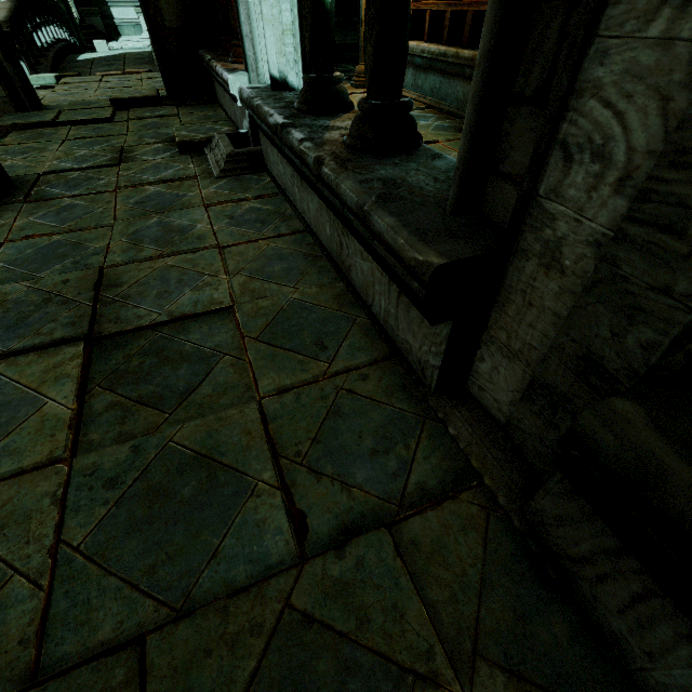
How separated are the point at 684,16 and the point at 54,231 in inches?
152

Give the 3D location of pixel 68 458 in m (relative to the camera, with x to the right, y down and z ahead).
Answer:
(-1.18, 0.48, 1.47)

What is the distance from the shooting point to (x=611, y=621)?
0.97 metres

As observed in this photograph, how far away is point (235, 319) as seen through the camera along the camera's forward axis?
213 cm

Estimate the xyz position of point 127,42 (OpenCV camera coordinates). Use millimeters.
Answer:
(-10896, -15093, 17219)

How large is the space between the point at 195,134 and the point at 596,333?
5127 mm

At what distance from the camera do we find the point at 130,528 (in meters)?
1.25

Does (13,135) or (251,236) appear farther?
(13,135)

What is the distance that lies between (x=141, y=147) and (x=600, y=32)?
5.42 metres

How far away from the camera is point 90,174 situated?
3.87 meters

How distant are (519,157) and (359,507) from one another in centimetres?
133

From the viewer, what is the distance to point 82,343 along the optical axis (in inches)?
76.4

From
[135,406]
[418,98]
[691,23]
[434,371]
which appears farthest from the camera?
[418,98]

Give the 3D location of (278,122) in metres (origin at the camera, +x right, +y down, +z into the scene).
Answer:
(-0.46, -1.53, 2.37)

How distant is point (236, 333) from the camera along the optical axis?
2045 millimetres

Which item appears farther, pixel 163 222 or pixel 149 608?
pixel 163 222

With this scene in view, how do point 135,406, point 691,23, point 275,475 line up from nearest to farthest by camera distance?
point 691,23 → point 275,475 → point 135,406

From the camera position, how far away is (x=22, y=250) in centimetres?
273

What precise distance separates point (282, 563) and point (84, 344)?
1.65 metres

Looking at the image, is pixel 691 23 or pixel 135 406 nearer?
pixel 691 23

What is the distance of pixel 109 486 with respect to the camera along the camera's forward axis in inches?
53.4

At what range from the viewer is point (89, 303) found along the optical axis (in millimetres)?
2168

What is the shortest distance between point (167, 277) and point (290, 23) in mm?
2346
